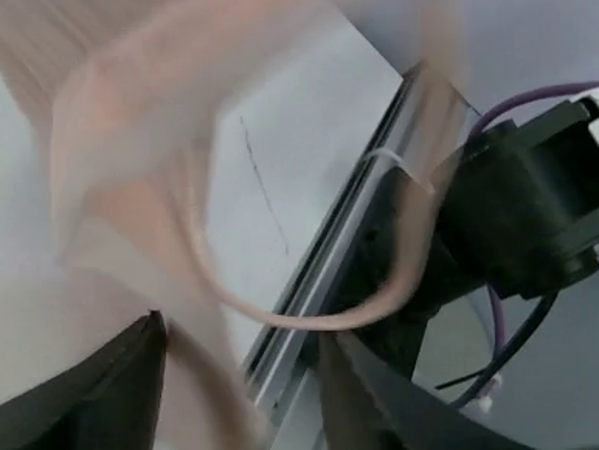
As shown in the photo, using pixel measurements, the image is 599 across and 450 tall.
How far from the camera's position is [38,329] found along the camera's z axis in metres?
0.245

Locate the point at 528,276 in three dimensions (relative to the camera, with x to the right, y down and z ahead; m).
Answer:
(0.113, 0.026, 0.306)

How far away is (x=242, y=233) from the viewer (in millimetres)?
347

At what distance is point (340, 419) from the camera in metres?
0.112

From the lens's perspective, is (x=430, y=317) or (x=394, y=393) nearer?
(x=394, y=393)

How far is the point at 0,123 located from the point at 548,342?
439 millimetres

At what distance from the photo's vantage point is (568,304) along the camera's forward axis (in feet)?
1.841

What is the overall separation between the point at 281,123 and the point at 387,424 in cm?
35.4

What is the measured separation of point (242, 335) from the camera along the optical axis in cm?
31.3

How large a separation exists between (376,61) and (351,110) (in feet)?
0.304

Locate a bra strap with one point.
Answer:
[219,408]

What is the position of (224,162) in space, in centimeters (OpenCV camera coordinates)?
(-4.6, -3.8, 36.6)

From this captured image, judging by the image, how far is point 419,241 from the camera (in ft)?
1.177

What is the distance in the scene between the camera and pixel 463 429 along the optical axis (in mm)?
82

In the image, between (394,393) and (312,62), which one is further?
(312,62)

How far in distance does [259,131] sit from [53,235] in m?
0.170

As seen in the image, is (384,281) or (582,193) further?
(384,281)

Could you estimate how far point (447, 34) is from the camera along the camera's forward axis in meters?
0.588
